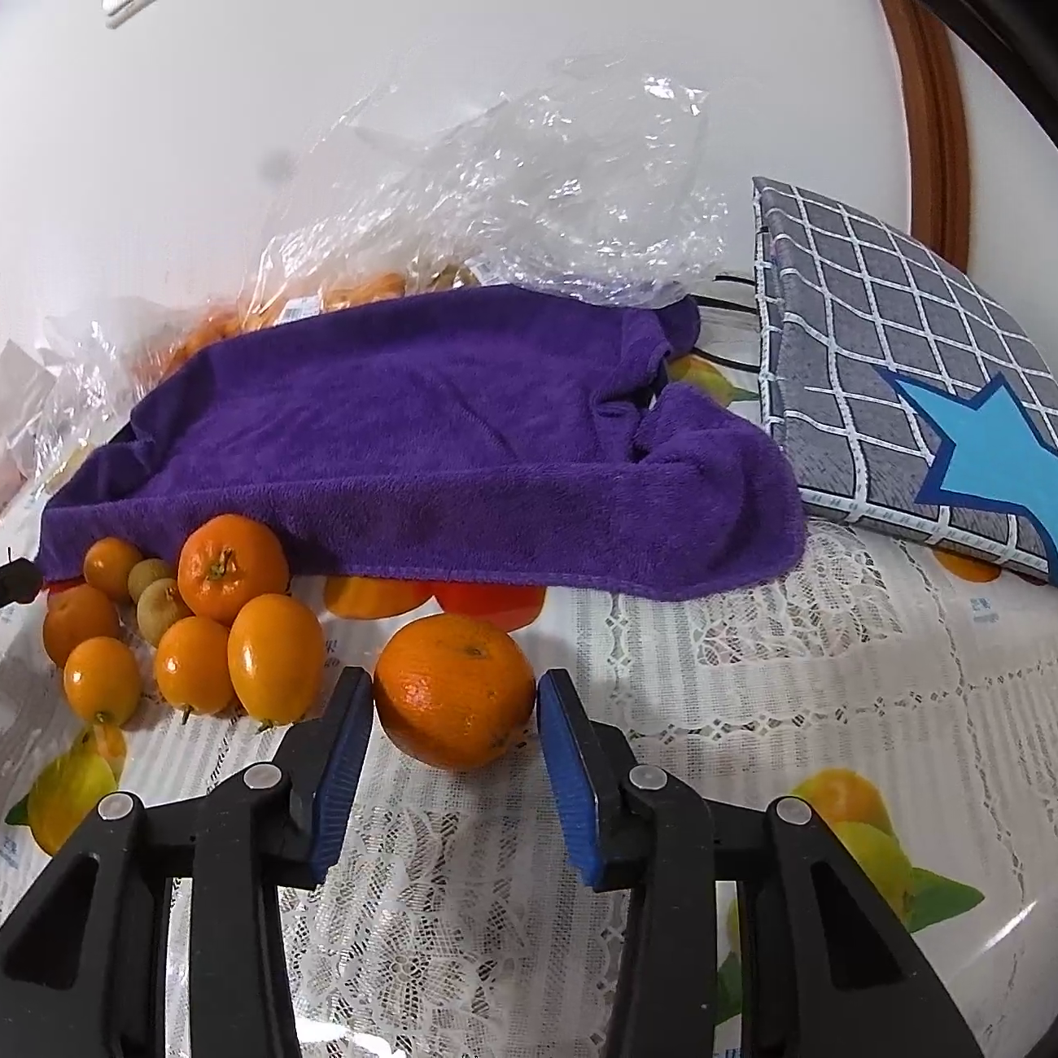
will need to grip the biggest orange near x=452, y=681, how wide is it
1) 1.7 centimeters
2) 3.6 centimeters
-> 2) 3.6 centimeters
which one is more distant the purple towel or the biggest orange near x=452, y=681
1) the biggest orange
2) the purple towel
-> 2) the purple towel
